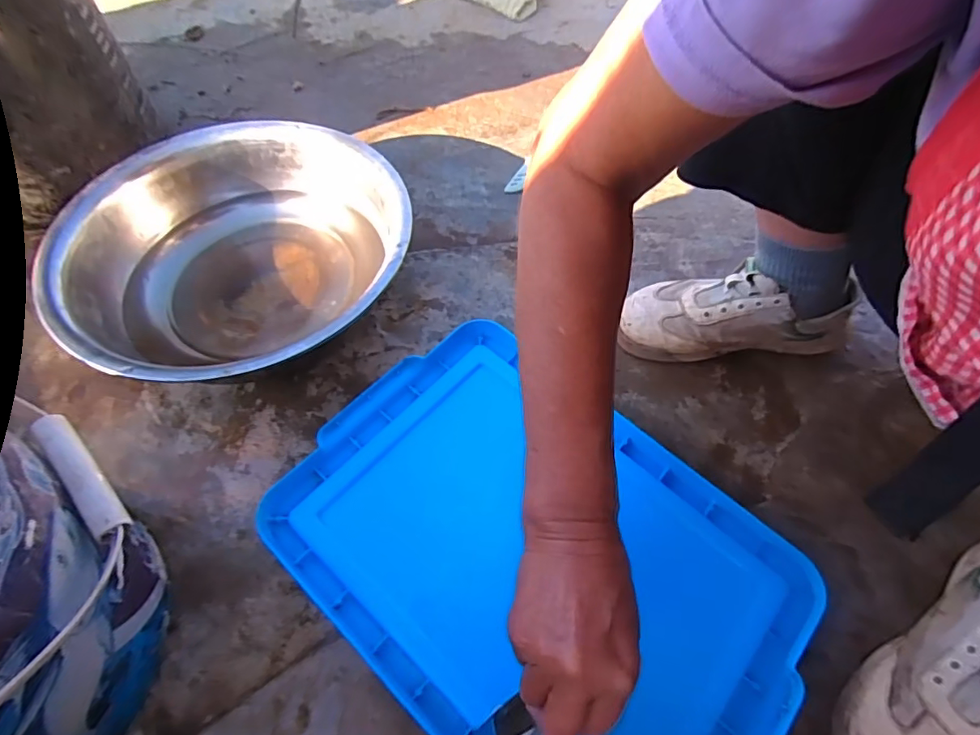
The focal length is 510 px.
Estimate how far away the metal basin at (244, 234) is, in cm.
55.5
